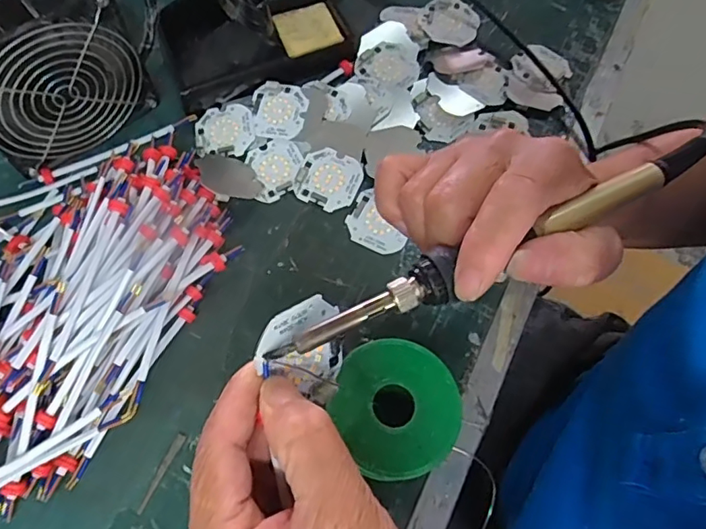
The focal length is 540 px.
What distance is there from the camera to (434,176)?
9.50 inches

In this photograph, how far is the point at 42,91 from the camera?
34.5 cm

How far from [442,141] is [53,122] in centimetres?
29.2

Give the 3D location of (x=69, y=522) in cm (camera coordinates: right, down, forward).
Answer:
(-16.8, 15.1, 32.1)

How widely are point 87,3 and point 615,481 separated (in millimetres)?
407

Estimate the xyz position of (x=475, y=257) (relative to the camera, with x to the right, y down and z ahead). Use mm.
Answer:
(45, -3, 203)

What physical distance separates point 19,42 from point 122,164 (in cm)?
9.5

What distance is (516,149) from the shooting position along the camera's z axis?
9.16 inches

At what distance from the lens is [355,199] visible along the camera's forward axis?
1.338ft

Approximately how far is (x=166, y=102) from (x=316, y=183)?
0.147 meters

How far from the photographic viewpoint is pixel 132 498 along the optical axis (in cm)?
32.7

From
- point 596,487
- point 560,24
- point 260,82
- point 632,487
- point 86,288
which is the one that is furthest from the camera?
point 560,24

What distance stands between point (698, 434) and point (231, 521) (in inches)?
7.57

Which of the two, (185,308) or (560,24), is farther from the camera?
(560,24)

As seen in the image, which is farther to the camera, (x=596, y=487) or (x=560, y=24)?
(x=560, y=24)

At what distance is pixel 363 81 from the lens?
439mm

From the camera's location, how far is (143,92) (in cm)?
41.5

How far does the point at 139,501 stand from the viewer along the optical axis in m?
0.327

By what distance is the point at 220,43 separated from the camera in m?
0.426

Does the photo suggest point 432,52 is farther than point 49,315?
Yes

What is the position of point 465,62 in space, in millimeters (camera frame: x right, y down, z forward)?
(95, -173, 453)

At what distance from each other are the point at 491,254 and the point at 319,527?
10.9 cm

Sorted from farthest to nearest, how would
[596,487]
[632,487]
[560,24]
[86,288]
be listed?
[560,24]
[86,288]
[596,487]
[632,487]
